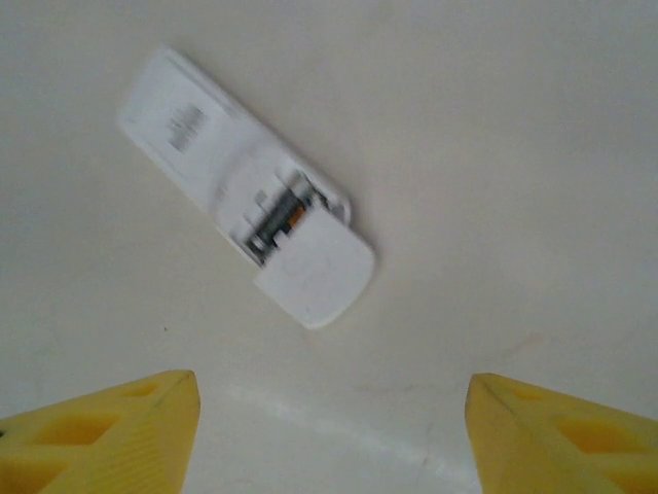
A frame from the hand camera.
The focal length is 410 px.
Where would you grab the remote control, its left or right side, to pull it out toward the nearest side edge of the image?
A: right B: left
B
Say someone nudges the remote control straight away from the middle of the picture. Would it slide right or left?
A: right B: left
B
